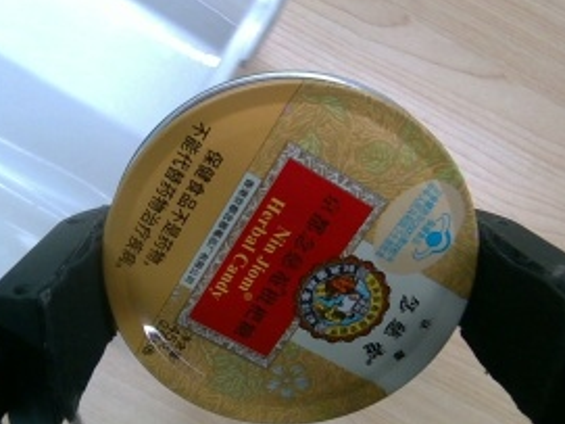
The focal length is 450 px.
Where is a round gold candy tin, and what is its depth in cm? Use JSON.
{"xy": [290, 264], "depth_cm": 7.3}
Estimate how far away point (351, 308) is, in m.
0.07
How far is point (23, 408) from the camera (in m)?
0.07
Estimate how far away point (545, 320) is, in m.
0.07
